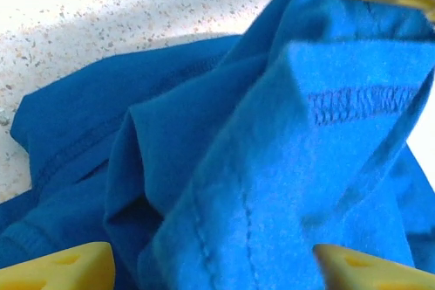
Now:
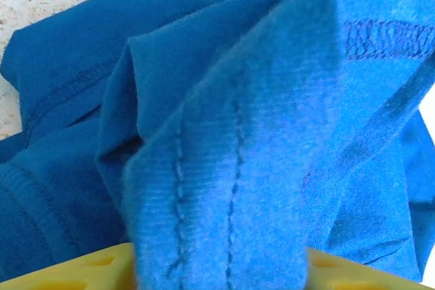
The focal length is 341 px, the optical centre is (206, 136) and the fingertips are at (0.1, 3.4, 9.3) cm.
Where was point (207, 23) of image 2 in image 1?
[201, 91]
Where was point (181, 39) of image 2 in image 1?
[180, 108]
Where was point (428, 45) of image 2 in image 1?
[403, 102]
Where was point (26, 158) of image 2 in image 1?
[38, 216]
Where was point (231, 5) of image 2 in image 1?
[222, 73]
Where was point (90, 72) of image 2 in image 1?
[95, 129]
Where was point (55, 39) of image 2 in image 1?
[61, 102]
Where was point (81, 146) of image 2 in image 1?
[89, 202]
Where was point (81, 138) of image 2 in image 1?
[89, 194]
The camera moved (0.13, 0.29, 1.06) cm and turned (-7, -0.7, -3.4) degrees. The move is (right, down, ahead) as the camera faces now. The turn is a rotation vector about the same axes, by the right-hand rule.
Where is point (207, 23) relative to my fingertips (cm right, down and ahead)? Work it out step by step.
In image 1: (201, 91)
Lens distortion: small
With the camera's turn undone = (201, 91) rotated by (7, 0.7, 3.4) degrees = (209, 48)
Shift in y = 48 − 23 = 25 px
Pixels from centre = 48 − 136 = -88 px
Depth = (focal length × move down − pixels from centre × move ahead) / shift = (341 × 0.29 − (-88) × 1.06) / 25 = (98.89 − (-93.28)) / 25 = 192.17 / 25 = 7.7 cm
Right of the camera = (x − centre x) × depth / focal length = (207 − 206) × 7.7 / 341 = 0.0 cm
Down from the camera = (y − centre y) × depth / focal length = (23 − 136) × 7.7 / 341 = -2.6 cm
From the fingertips = (right, down, depth) − fingertips = (0.0, -2.6, 7.7) − (0.1, 3.4, 9.3) = (-0.1, -6.0, -1.6) cm
Between the fingers? no
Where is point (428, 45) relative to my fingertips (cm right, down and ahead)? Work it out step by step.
In image 1: (403, 102)
Lens distortion: small
With the camera's turn undone = (403, 102) rotated by (7, 0.7, 3.4) degrees = (415, 71)
Shift in y = 71 − 45 = 26 px
Pixels from centre = 71 − 136 = -65 px
Depth = (focal length × move down − pixels from centre × move ahead) / shift = (341 × 0.29 − (-65) × 1.06) / 26 = (98.89 − (-68.9)) / 26 = 167.79 / 26 = 6.5 cm
Right of the camera = (x − centre x) × depth / focal length = (428 − 206) × 6.5 / 341 = 4.2 cm
Down from the camera = (y − centre y) × depth / focal length = (45 − 136) × 6.5 / 341 = -1.7 cm
From the fingertips = (right, down, depth) − fingertips = (4.2, -1.7, 6.5) − (0.1, 3.4, 9.3) = (4.1, -5.1, -2.8) cm
Between the fingers? no
